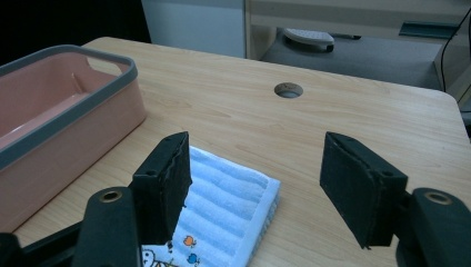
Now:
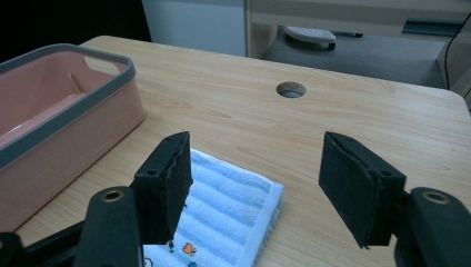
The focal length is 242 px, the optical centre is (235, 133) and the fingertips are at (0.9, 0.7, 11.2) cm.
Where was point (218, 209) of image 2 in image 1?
[217, 204]
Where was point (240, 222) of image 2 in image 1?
[238, 216]
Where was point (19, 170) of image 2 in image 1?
[27, 166]
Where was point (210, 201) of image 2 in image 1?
[210, 197]
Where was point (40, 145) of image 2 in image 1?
[47, 142]
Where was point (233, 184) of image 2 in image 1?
[232, 180]
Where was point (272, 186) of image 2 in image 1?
[269, 182]
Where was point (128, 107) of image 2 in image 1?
[130, 106]
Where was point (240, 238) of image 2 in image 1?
[238, 231]
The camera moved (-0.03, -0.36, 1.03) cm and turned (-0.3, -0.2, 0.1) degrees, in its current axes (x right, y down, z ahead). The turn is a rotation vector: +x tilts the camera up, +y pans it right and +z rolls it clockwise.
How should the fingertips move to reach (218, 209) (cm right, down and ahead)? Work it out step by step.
In image 1: (217, 204)
Lens distortion: small
With the camera's turn undone = (217, 204) rotated by (0.3, 0.2, -0.1) degrees = (218, 203)
Parallax in y = 203 - 209 = -6 px, too small to triangulate
Depth: about 23.7 cm
Right of the camera = (x - centre x) * depth / focal length = (218 - 235) * 23.7 / 242 = -1.7 cm
Down from the camera = (y - centre y) * depth / focal length = (209 - 133) * 23.7 / 242 = 7.4 cm
From the fingertips = (right, down, depth) - fingertips = (-1.7, 7.4, 23.7) - (0.9, 0.7, 11.2) = (-2.6, 6.7, 12.5) cm
Would the fingertips close on that exact spot? no
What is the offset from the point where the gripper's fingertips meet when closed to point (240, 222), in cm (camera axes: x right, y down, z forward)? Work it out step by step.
In image 1: (238, 216)
Lens distortion: small
With the camera's turn undone = (238, 216) rotated by (0.3, 0.2, -0.1) degrees = (239, 215)
Parallax in y = 215 - 222 = -7 px, too small to triangulate
Depth: about 22.6 cm
Right of the camera = (x - centre x) * depth / focal length = (240 - 235) * 22.6 / 242 = 0.5 cm
Down from the camera = (y - centre y) * depth / focal length = (222 - 133) * 22.6 / 242 = 8.3 cm
From the fingertips = (right, down, depth) - fingertips = (0.5, 8.3, 22.6) - (0.9, 0.7, 11.2) = (-0.4, 7.6, 11.4) cm
Would the fingertips close on that exact spot? no
